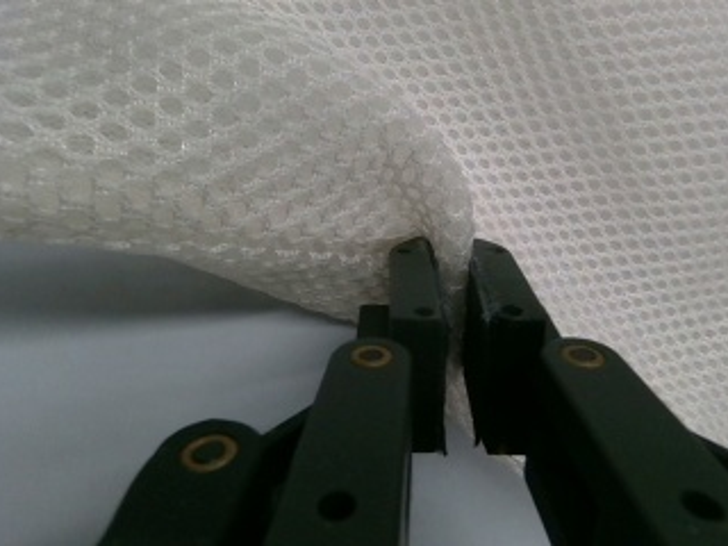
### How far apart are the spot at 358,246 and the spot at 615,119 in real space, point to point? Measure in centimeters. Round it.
10 cm.

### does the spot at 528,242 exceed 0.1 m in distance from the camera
Yes.

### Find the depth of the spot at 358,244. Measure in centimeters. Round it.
12 cm.

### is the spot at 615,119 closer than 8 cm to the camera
No.

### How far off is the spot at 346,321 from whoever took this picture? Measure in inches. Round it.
6 in.

